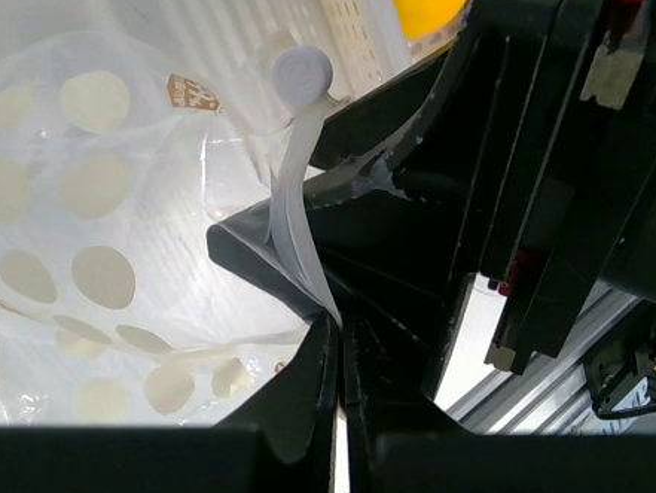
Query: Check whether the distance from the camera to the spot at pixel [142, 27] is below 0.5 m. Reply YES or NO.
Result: YES
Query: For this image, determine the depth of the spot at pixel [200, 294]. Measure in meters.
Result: It's roughly 0.283 m from the lens.
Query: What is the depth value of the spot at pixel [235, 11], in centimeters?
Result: Approximately 28.8 cm.
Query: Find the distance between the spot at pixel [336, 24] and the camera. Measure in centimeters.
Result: Looks like 31.1 cm.
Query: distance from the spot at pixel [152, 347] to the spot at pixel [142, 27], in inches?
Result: I'd say 6.0 in.
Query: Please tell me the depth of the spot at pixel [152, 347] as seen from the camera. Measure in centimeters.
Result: Estimated at 29.0 cm.
